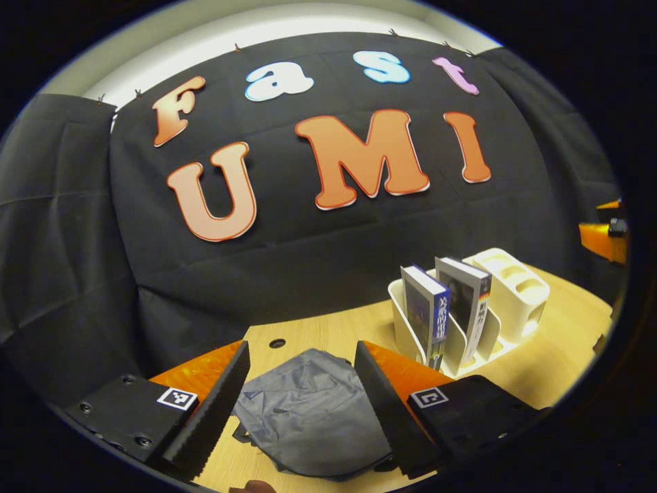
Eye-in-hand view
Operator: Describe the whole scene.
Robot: A gripper with black and orange fingers reaches over a light wooden table, where a dark grey fabric bag lies between the fingers. To the right, books stand upright in a white holder. Behind the table hangs a black cloth with large colourful letters on it.
Operator: How much extra depth does the spot at <256, 331> have over the grey schoolbag at <309, 414> in cm? Leave out the unit.
Robot: 43.7
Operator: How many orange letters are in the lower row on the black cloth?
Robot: There are three orange letters in the lower row.
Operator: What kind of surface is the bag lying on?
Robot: A light wooden table
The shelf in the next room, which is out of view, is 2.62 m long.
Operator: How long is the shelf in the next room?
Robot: The shelf in the next room is 2.62 m long.
